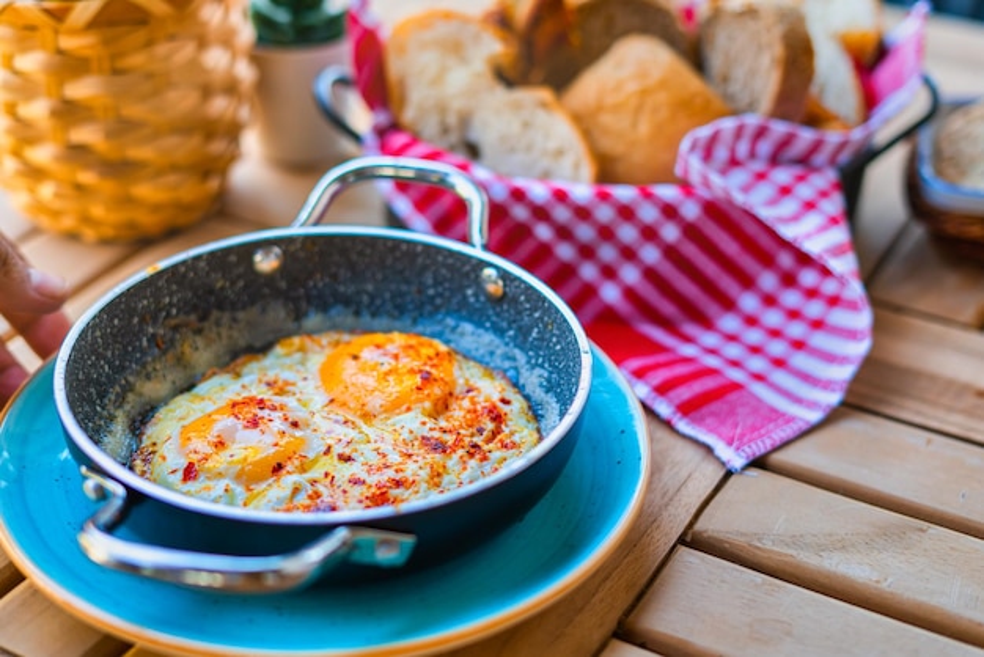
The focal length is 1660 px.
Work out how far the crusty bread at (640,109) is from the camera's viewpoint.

67.6 centimetres

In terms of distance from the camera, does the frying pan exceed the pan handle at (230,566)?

yes

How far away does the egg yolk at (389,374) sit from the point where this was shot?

54.1 centimetres

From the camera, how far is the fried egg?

52.4 centimetres

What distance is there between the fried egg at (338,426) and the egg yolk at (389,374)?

2.7 centimetres

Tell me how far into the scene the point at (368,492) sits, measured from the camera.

49.3 centimetres

